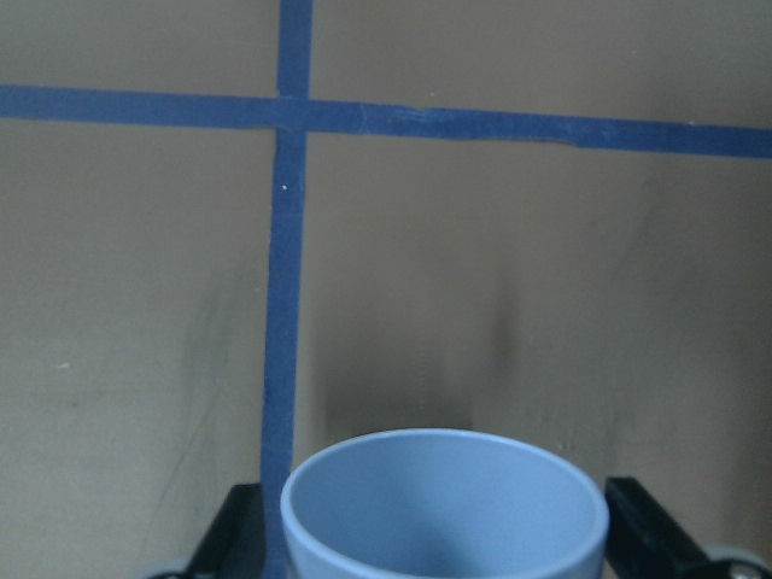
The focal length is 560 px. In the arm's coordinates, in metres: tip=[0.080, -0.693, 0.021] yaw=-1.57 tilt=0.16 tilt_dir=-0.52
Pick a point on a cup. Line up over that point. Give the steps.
Cup: pixel (411, 503)
Where the gripper would land: (424, 480)
Offset right in the image: about -0.004 m
Offset up in the image: about -0.007 m
Image right, in the arm's axes = (cos(yaw), sin(yaw)) = (cos(-1.57), sin(-1.57)) = (0.001, -1.000)
Image up, in the arm's axes = (-sin(yaw), cos(yaw)) = (1.000, 0.001)
Move = offset right * image right + offset up * image up = -0.004 * (0.001, -1.000) + (-0.007) * (1.000, 0.001) = (-0.007, 0.004) m
Goal = tip + move = (0.080, -0.693) + (-0.007, 0.004) = (0.073, -0.689) m
Length of the move = sqrt((-0.007)^2 + 0.004^2) = 0.008 m
Lined up before the move (within 0.02 m)? 0.008 < 0.02, so yes
